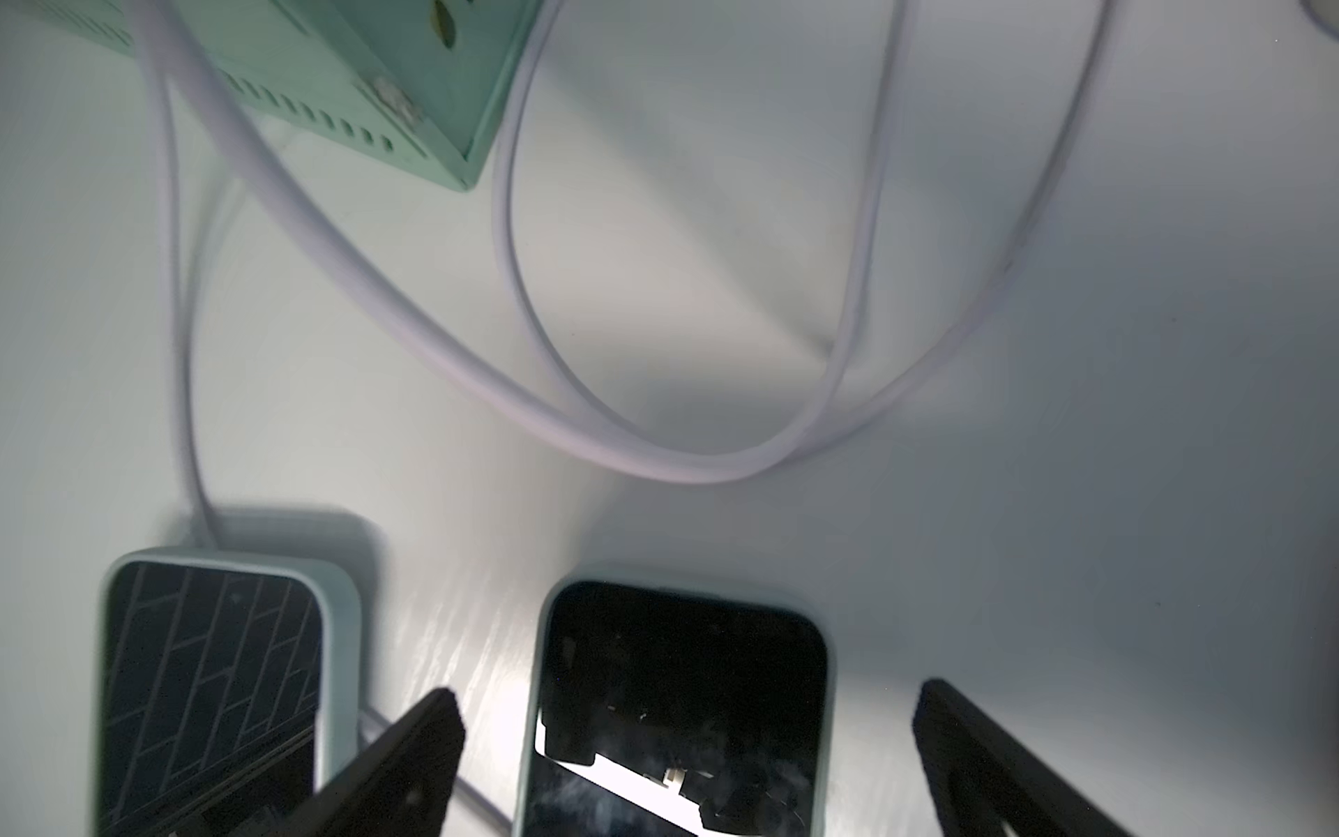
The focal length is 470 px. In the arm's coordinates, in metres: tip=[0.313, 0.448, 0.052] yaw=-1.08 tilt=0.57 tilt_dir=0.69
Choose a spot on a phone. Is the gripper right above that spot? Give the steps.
Phone: pixel (676, 739)
Going straight down, the gripper lands at: (691, 653)
Gap right in the picture ≈ -0.003 m
Gap up in the picture ≈ -0.021 m
Picture right, in the arm's axes = (cos(yaw), sin(yaw)) = (cos(-1.08), sin(-1.08)) = (0.471, -0.882)
Picture up, in the arm's axes = (-sin(yaw), cos(yaw)) = (0.882, 0.471)
Move = gap right × picture right + gap up × picture up = -0.003 × (0.471, -0.882) + (-0.021) × (0.882, 0.471) = (-0.020, -0.007) m
Target = tip + move = (0.313, 0.448) + (-0.020, -0.007) = (0.293, 0.441) m
Length of the move = √((-0.020)² + (-0.007)²) = 0.021 m
Lined up (within 0.02 m)? 0.021 ≥ 0.02, so no
